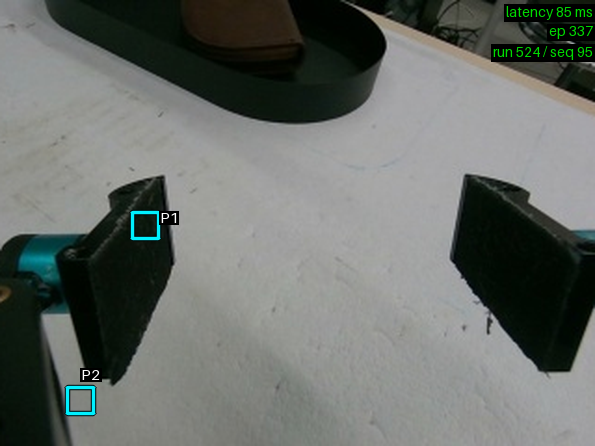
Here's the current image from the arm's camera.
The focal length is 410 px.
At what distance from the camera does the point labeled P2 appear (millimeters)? 140 millimeters
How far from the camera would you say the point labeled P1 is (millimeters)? 89 millimeters
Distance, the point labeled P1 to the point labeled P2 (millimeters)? 92 millimeters
